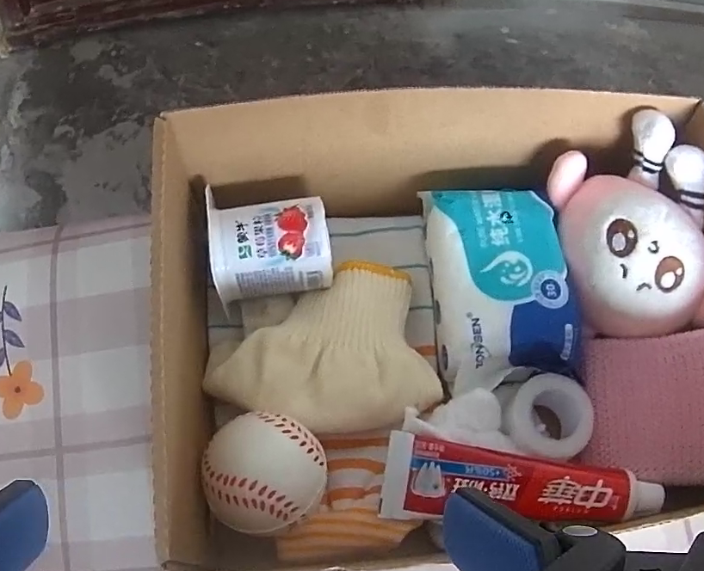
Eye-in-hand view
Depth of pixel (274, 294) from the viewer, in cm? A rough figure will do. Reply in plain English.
Pixel (274, 294) sits about 35 cm away.
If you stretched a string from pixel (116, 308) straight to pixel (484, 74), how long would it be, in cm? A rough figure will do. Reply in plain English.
About 89 cm, straight-line.
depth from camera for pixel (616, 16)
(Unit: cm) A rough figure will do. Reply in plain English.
The camera is 120 cm from pixel (616, 16).
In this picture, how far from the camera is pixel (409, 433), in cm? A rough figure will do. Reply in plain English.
I'd estimate 30 cm.
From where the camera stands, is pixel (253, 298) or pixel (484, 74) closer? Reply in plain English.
Pixel (253, 298) is nearer.
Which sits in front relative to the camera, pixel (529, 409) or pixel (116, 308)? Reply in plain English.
The closer one is pixel (529, 409).
